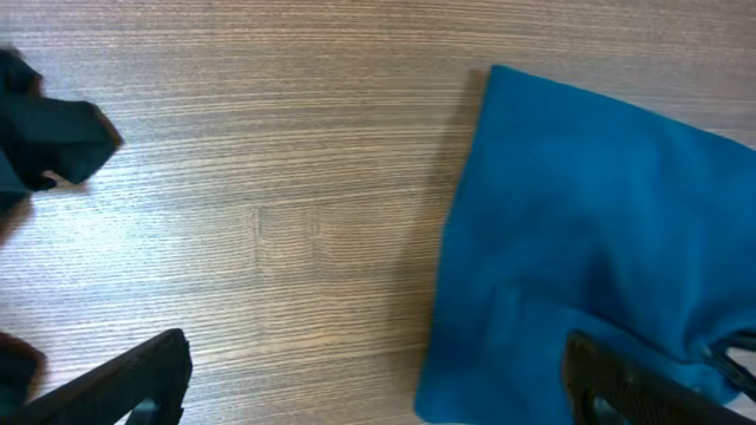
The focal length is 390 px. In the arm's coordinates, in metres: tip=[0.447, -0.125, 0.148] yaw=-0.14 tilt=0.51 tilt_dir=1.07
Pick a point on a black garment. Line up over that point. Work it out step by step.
Black garment: pixel (59, 139)
Where the gripper would land: (329, 268)
Gap right in the picture ≈ -0.149 m
Gap up in the picture ≈ 0.074 m
Picture right, in the arm's axes = (cos(yaw), sin(yaw)) = (cos(-0.14), sin(-0.14)) = (0.990, -0.140)
Picture up, in the arm's axes = (-sin(yaw), cos(yaw)) = (0.140, 0.990)
Move = gap right × picture right + gap up × picture up = -0.149 × (0.990, -0.140) + 0.074 × (0.140, 0.990) = (-0.137, 0.094) m
New position = tip + move = (0.447, -0.125) + (-0.137, 0.094) = (0.310, -0.031) m
Length of the move = √((-0.137)² + 0.094²) = 0.166 m
Lined up already (within 0.02 m)? 0.166 ≥ 0.02, so no
